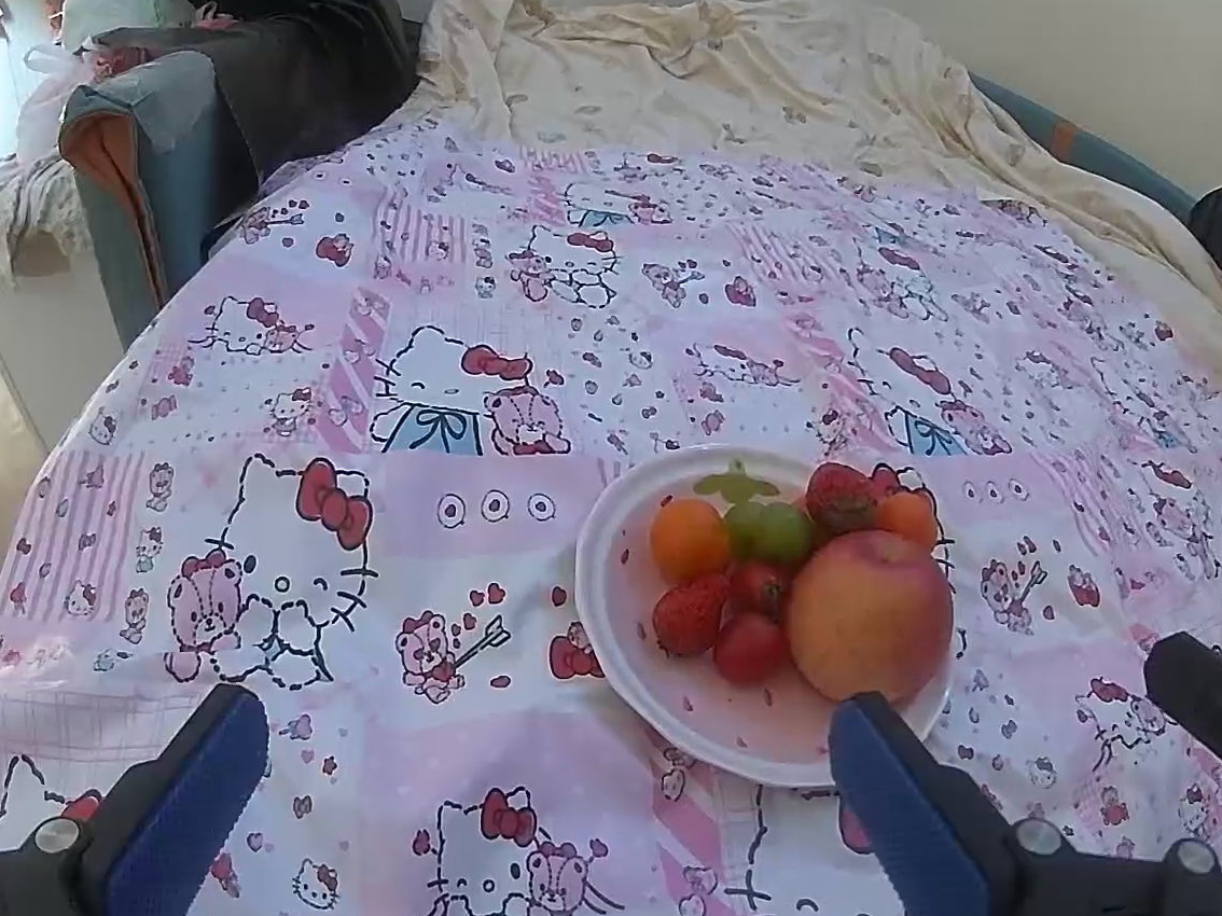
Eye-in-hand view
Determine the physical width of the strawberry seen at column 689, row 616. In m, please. 0.031 m.
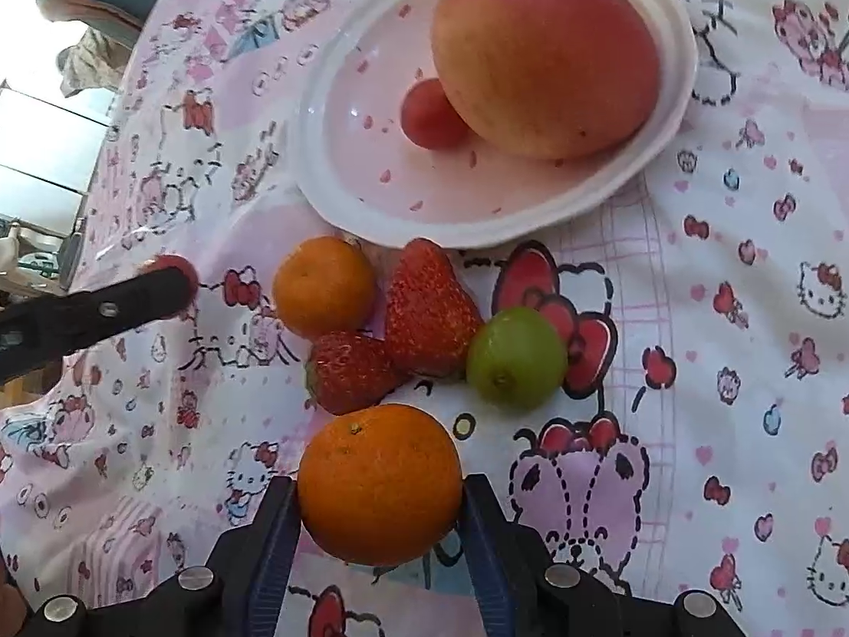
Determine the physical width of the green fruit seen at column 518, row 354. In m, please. 0.030 m.
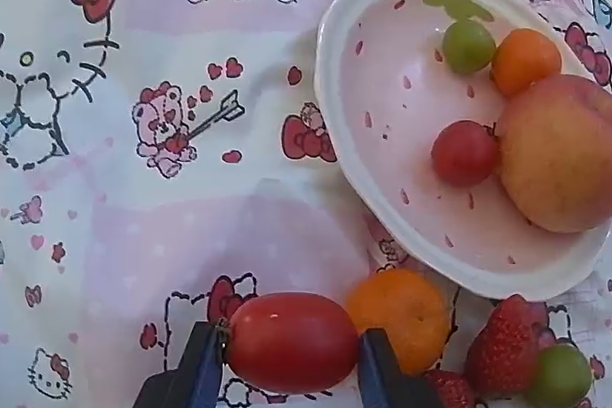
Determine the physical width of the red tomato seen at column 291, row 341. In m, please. 0.033 m.
